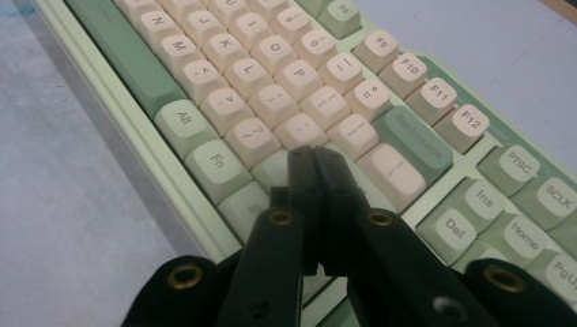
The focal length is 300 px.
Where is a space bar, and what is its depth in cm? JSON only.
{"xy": [153, 86], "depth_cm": 12.3}
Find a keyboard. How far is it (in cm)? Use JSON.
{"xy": [232, 81], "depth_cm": 13.4}
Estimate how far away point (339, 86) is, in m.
0.14
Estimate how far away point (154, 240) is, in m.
0.12
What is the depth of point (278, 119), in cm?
12.7
